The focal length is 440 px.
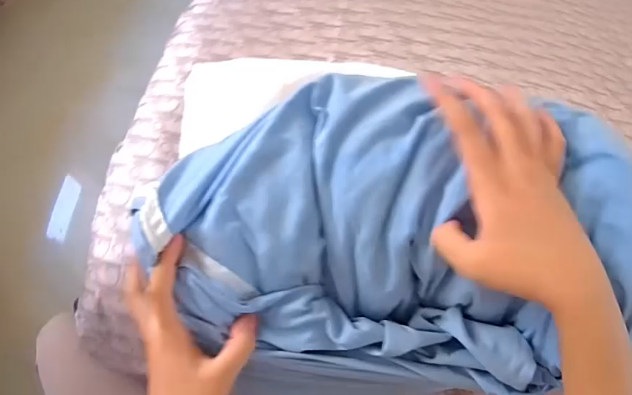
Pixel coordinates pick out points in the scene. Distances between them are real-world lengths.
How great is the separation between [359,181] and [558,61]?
1.636ft

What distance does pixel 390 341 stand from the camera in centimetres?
31.5

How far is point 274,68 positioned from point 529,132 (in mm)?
334

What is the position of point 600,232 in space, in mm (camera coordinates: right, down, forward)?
(213, 26, 281)

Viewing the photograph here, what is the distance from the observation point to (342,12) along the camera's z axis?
23.66 inches

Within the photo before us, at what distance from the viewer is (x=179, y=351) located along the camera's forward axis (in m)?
0.303

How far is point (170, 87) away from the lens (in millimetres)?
538

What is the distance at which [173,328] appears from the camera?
0.304 meters

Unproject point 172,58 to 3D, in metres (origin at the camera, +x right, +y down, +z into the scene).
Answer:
(-0.193, -0.187, 0.555)

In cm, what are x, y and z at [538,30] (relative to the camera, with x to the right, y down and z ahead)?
(35.9, -26.8, 61.4)

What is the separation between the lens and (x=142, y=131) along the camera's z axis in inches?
19.86

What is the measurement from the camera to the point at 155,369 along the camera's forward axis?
0.308 m

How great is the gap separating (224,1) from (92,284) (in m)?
0.433

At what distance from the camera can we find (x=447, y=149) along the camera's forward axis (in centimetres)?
29.7

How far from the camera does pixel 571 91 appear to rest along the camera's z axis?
1.848 feet
